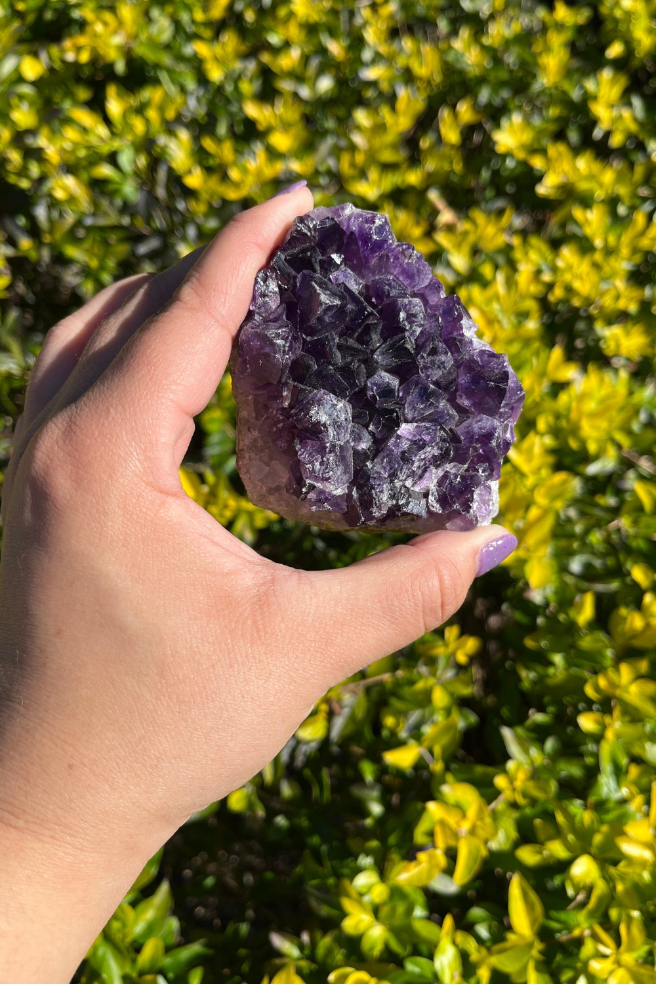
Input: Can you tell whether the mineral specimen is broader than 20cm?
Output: No
